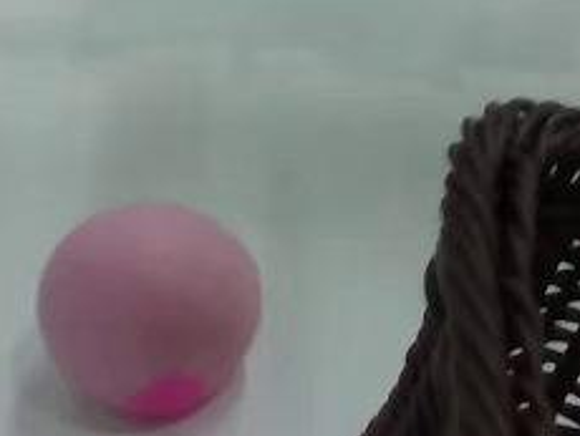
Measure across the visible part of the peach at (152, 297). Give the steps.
True span ~ 6.4 cm
Opposite edges: (99, 405), (195, 213)
Apparent span = sqrt((195 - 99)**2 + (405 - 213)**2) = 215 px
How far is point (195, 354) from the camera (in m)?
0.420
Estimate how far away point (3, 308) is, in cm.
49.8
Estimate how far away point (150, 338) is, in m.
0.415
